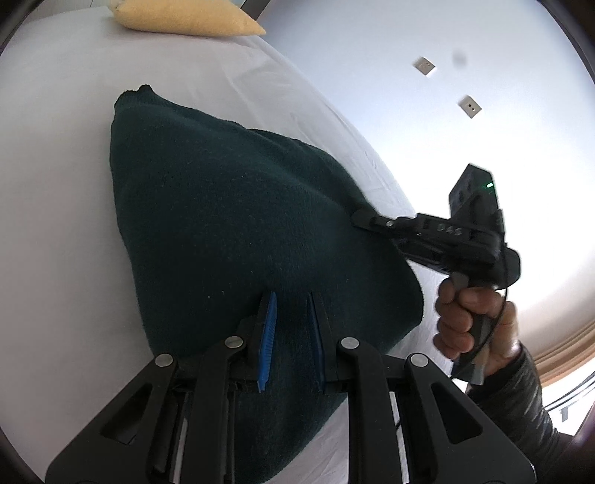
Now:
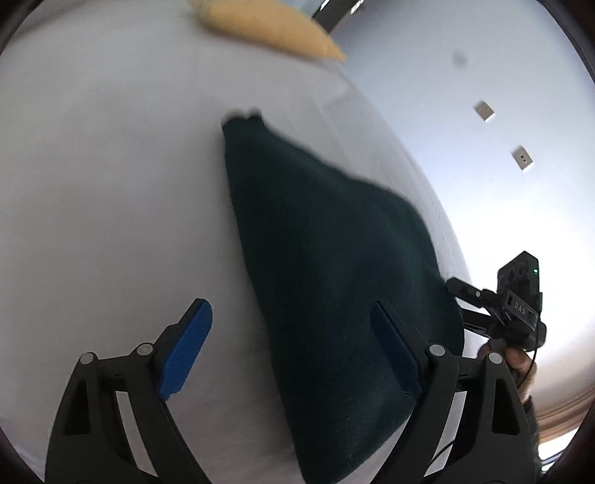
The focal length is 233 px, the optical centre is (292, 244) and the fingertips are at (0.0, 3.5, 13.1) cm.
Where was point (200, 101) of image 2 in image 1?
[101, 92]
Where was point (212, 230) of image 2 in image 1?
[95, 209]
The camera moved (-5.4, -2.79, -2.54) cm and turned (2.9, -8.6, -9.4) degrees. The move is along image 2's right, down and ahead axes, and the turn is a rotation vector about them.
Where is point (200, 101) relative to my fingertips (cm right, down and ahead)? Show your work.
Match in image 1: (101, 92)
Lens distortion: too large to triangulate
Estimated depth ≈ 21.9 cm
Right of the camera ≈ -10.8 cm
Down from the camera ≈ -16.7 cm
From the fingertips = (right, down, depth) - fingertips = (-10.8, -16.7, 21.9) - (0.0, 3.5, 13.1) = (-10.8, -20.2, 8.8) cm
Is that point where the fingertips would close? no
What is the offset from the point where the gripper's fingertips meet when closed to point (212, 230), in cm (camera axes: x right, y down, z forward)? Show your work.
Match in image 1: (95, 209)
Lens distortion: too large to triangulate
Estimated depth ≈ 16.4 cm
Right of the camera ≈ -5.9 cm
Down from the camera ≈ -1.0 cm
From the fingertips = (right, down, depth) - fingertips = (-5.9, -1.0, 16.4) - (0.0, 3.5, 13.1) = (-5.9, -4.5, 3.3) cm
Is that point where the fingertips would close? no
